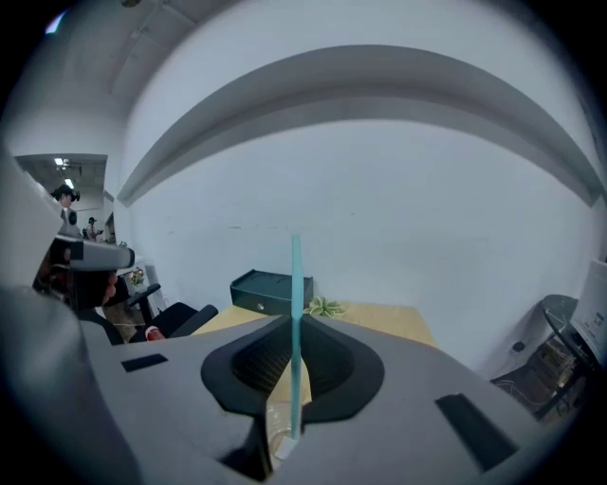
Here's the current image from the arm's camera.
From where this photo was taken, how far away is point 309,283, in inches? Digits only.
17.5

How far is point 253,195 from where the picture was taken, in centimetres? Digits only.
50.4

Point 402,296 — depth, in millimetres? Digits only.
397

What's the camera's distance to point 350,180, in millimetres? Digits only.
394

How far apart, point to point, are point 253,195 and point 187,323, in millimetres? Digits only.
559

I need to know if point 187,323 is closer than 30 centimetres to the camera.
no

